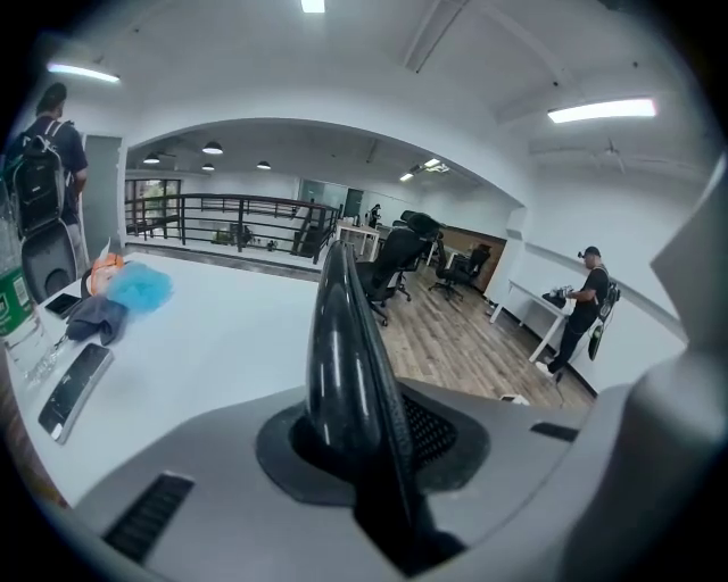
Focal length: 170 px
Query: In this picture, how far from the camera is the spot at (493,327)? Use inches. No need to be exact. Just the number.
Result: 96
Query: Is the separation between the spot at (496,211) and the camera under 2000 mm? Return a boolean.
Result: False
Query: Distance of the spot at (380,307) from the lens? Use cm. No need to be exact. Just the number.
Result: 217
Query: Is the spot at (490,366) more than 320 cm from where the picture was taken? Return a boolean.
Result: False
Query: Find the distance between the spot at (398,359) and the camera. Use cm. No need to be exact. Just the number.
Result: 140
